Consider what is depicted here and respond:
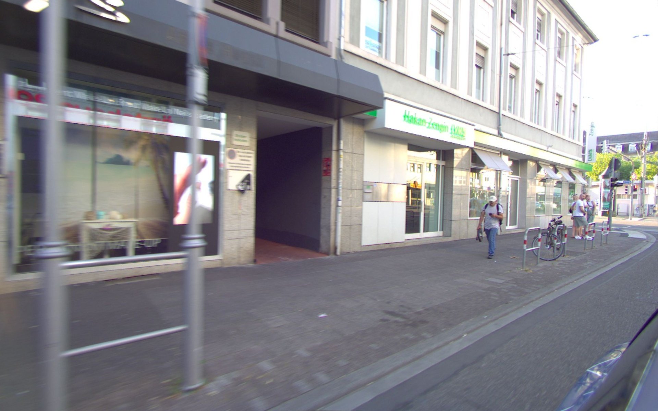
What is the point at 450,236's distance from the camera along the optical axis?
1142 cm

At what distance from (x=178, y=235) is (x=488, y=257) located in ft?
23.4

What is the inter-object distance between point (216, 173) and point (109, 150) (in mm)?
1715

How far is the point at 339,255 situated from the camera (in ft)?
26.2

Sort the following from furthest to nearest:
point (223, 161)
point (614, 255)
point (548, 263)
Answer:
point (614, 255)
point (548, 263)
point (223, 161)

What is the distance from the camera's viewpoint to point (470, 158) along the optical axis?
12.1m

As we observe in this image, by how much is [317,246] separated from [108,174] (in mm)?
4655

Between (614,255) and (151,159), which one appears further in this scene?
(614,255)

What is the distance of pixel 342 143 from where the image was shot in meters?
8.24

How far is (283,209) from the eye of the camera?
31.4 ft

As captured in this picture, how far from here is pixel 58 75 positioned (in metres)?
2.00

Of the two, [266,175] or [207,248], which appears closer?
[207,248]

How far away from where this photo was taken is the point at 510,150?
13852 mm

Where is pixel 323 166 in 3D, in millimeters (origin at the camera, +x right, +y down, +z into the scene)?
(-27, -823, 8233)

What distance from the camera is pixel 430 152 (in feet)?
41.1

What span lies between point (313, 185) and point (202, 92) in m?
6.26

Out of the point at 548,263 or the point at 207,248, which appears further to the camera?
the point at 548,263

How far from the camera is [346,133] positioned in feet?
27.2

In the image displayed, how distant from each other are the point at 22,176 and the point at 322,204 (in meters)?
5.51

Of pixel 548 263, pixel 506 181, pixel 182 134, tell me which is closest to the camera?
pixel 182 134

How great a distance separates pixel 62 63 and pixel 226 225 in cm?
448

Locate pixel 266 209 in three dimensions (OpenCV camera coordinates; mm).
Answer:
(-1766, 225, 10316)

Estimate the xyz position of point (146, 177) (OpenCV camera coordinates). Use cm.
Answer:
(-312, -40, 598)
